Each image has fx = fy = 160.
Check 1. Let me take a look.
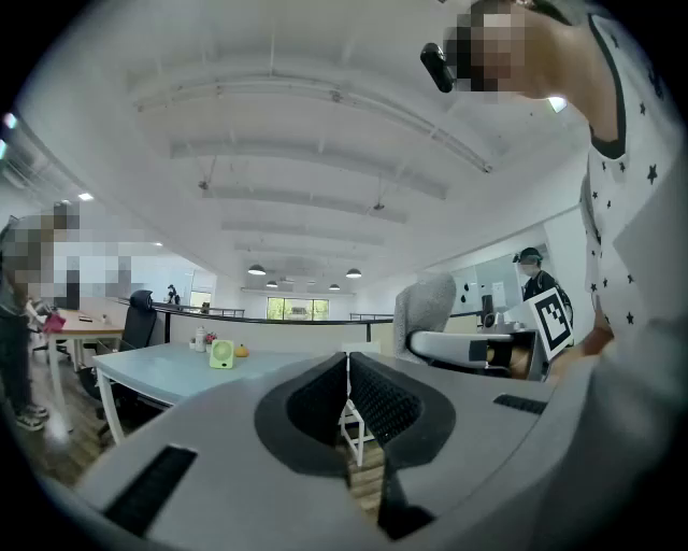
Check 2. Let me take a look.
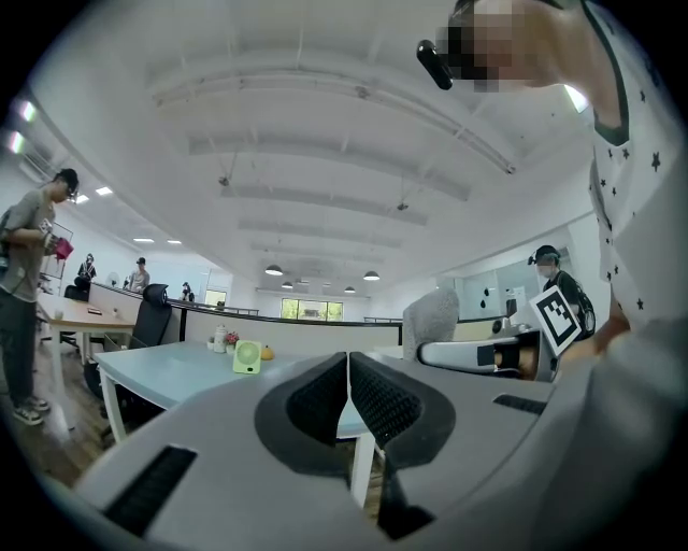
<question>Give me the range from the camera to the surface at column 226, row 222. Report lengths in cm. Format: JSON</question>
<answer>{"answer_cm": 374}</answer>
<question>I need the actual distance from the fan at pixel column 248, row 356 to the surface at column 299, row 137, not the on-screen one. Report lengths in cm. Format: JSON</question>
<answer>{"answer_cm": 289}</answer>
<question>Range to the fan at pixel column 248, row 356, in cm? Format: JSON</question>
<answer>{"answer_cm": 69}</answer>
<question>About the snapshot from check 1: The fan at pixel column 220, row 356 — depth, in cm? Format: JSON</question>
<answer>{"answer_cm": 72}</answer>
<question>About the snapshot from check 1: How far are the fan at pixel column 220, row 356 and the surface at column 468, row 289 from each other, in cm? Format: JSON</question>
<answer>{"answer_cm": 549}</answer>
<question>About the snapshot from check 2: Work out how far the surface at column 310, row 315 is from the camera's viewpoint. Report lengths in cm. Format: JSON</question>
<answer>{"answer_cm": 641}</answer>
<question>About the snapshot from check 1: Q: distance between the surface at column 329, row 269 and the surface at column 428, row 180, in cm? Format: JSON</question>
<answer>{"answer_cm": 509}</answer>
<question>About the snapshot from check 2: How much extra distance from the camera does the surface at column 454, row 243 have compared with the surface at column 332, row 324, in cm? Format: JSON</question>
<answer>{"answer_cm": 224}</answer>
